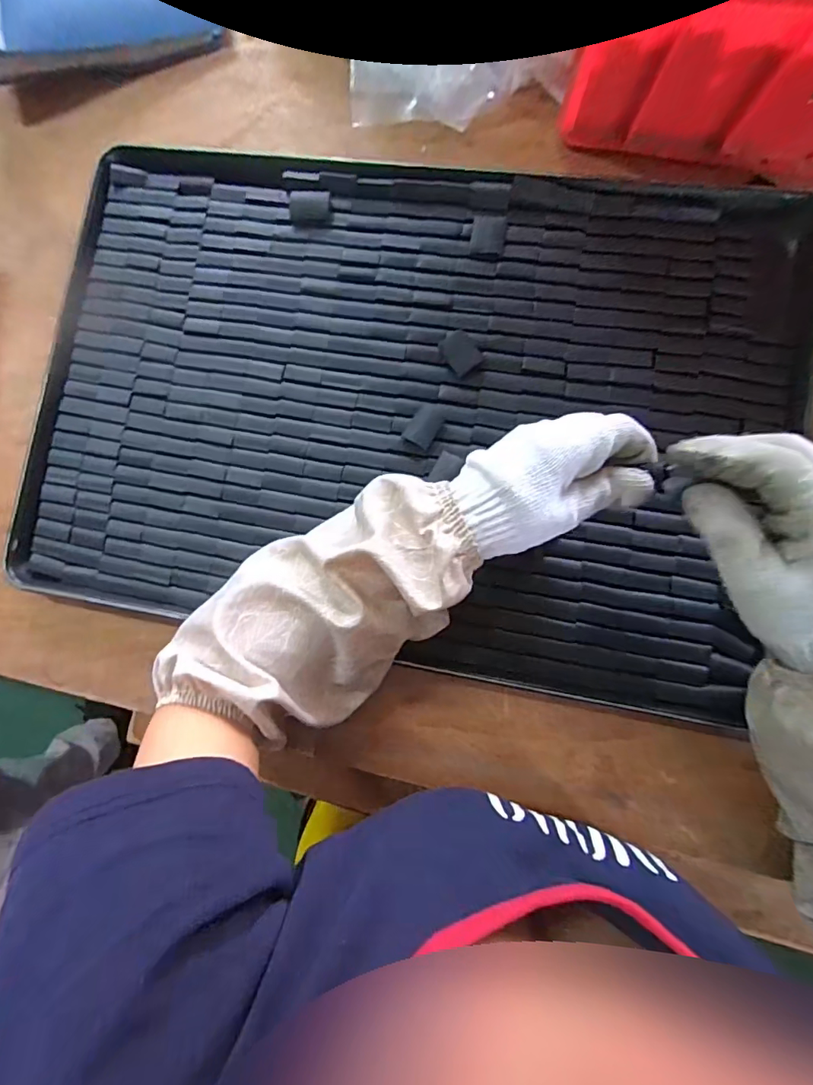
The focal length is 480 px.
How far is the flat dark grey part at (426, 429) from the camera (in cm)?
37.6
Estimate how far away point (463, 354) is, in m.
0.37
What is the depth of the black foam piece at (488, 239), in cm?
38.3
